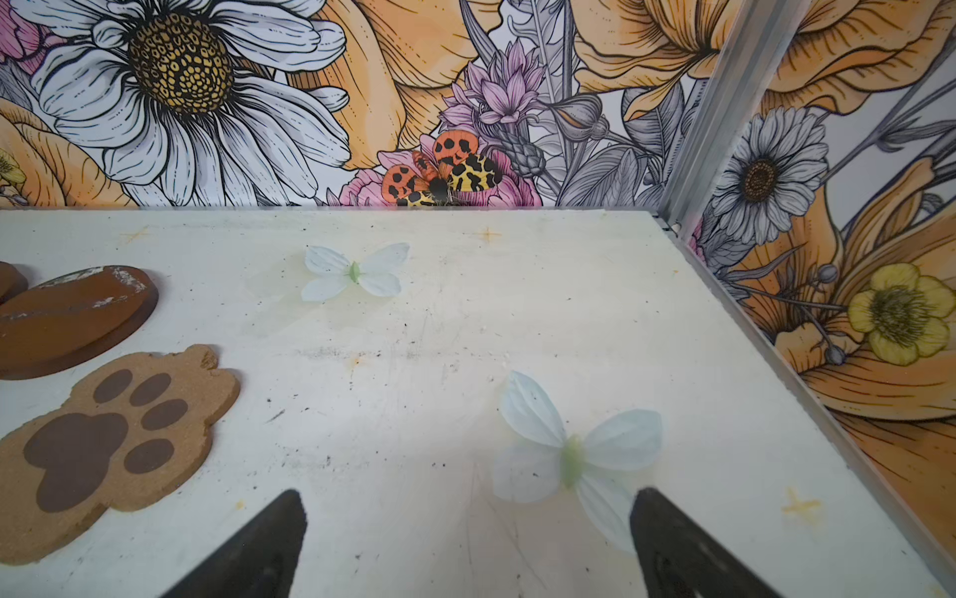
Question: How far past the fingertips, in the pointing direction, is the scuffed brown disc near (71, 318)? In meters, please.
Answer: ~0.173 meters

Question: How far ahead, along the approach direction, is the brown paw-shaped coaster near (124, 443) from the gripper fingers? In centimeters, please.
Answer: ~8.4 centimeters

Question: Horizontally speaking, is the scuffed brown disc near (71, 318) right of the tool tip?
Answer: no

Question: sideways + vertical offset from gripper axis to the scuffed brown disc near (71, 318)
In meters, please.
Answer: left by 0.304 meters / down by 0.029 meters

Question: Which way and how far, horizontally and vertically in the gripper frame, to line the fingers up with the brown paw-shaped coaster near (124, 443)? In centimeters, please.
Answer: left by 19.8 centimeters / down by 6.1 centimeters

